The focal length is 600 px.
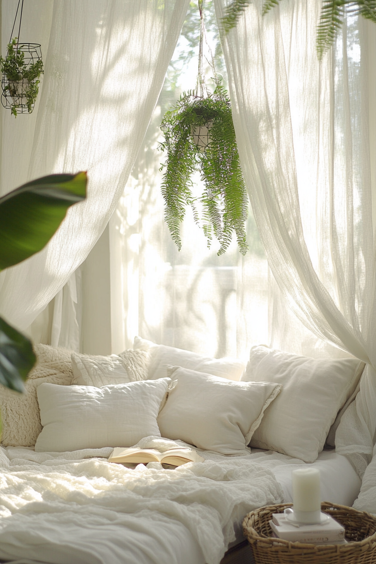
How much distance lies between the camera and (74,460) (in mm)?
2443

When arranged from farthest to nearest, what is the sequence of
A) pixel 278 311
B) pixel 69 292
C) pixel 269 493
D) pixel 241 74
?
pixel 69 292, pixel 278 311, pixel 241 74, pixel 269 493

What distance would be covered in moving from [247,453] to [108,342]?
1330mm

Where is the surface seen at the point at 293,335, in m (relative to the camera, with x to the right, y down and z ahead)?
(0.52, 0.26, 2.93)

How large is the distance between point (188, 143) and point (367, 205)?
2.79 feet

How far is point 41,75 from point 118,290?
1290 millimetres

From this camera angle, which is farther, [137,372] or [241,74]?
[137,372]

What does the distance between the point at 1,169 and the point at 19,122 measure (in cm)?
25

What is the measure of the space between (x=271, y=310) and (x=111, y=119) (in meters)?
1.20

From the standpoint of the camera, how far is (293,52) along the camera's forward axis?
2516 mm

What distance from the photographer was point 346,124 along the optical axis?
247 cm

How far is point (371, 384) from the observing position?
2.50 metres

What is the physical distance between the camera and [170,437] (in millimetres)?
2743

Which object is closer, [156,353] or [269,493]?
[269,493]

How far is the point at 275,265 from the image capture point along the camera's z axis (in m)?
2.57

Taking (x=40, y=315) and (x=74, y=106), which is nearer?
(x=74, y=106)

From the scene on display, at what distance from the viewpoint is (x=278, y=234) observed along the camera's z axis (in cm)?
252

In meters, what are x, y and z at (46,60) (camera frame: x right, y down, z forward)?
(-0.64, -0.99, 2.66)

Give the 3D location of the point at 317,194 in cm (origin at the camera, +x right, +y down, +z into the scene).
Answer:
(54, -37, 252)

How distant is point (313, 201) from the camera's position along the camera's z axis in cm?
254

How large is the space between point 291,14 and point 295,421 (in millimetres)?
1713

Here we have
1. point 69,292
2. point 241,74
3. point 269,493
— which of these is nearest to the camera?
point 269,493

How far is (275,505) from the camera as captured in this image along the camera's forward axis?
199 centimetres
